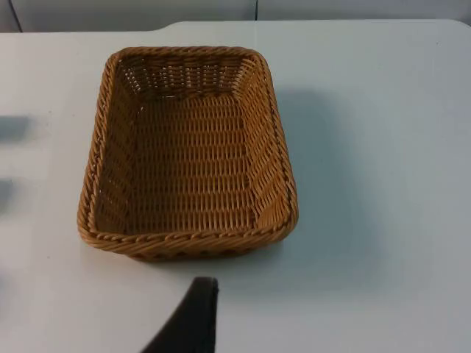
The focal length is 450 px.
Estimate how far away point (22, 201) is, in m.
0.499
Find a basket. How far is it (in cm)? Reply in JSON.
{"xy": [188, 240], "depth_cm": 39.8}
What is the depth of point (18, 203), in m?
0.497
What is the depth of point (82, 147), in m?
0.556
